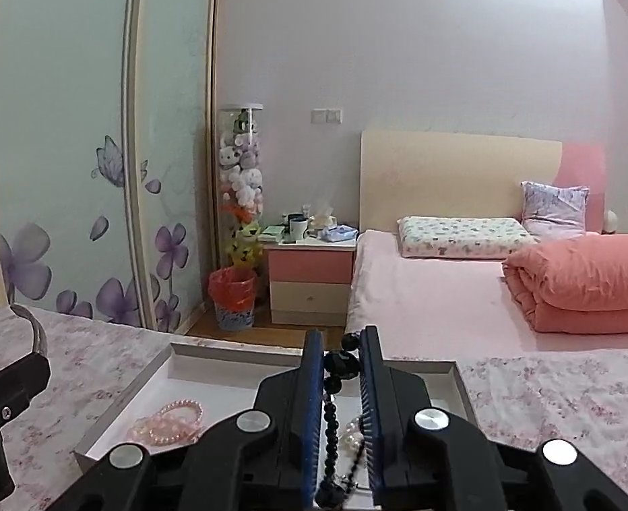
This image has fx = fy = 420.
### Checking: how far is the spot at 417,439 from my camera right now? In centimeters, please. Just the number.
7.4

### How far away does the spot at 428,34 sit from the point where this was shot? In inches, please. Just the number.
79.6

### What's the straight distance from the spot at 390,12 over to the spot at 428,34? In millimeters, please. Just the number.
252

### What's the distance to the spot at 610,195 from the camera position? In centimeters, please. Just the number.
206.8

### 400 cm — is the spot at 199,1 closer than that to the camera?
yes

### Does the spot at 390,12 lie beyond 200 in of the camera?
no

